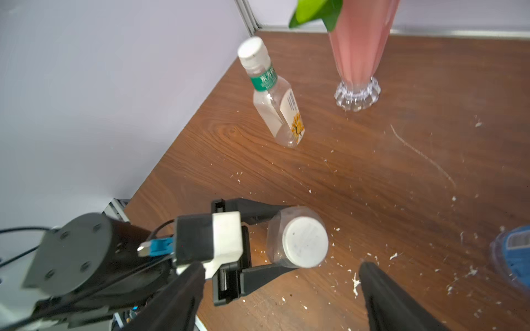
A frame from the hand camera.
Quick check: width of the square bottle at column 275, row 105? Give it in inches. Roughly 2.7 inches.
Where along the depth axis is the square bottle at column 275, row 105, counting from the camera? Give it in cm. The square bottle at column 275, row 105 sits about 31.6 centimeters away.
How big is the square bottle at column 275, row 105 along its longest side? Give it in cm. It's 21.0 centimeters long.
